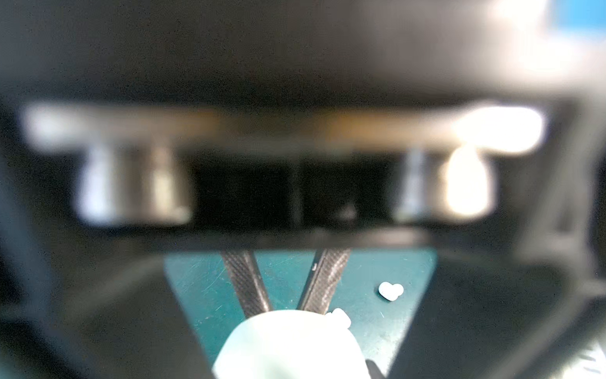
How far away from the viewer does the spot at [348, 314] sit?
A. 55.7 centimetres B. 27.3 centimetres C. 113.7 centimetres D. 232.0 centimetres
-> B.
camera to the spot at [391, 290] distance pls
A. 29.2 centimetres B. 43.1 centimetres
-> A.
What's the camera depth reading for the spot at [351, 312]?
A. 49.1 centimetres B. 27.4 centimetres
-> B.
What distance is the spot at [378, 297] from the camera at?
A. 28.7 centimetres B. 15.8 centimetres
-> A.
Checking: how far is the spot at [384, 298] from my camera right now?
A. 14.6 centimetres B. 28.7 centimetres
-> B.
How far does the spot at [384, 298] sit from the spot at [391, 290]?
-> 1.3 centimetres
